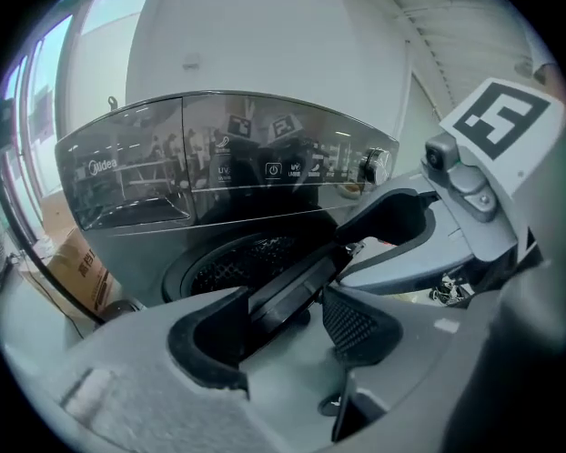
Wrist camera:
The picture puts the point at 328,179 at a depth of 17.7 centimetres.
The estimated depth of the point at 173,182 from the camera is 11.0 centimetres.
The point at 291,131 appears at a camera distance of 12.4 centimetres.
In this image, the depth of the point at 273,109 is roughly 10.6 centimetres.
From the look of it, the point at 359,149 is 17.2 centimetres from the camera.
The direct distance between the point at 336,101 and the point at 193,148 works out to 16.8 centimetres.
